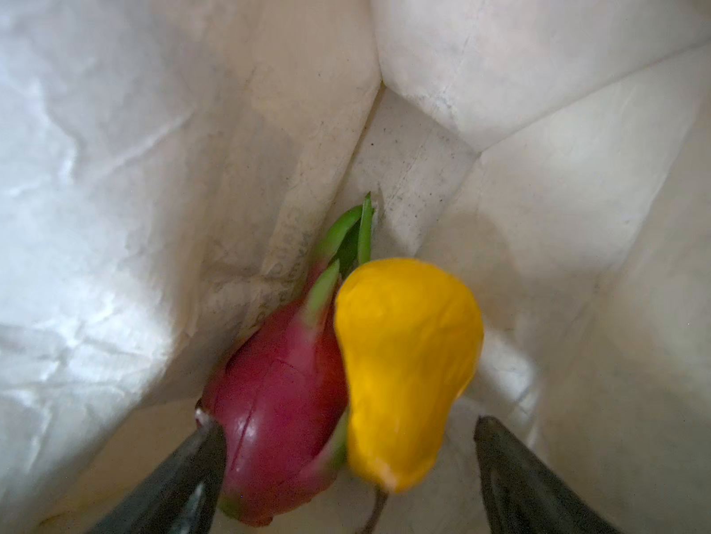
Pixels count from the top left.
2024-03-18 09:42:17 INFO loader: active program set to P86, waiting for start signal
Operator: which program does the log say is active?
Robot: program P86
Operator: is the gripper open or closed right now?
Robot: the gripper is open.
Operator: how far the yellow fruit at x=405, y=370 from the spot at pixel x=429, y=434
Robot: 2.3 centimetres
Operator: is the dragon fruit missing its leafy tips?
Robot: no, it still has green leafy tips on it.
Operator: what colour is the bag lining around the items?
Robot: it's an off-white, greyish colour.
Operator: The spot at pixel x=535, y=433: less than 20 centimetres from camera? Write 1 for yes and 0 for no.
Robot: 1
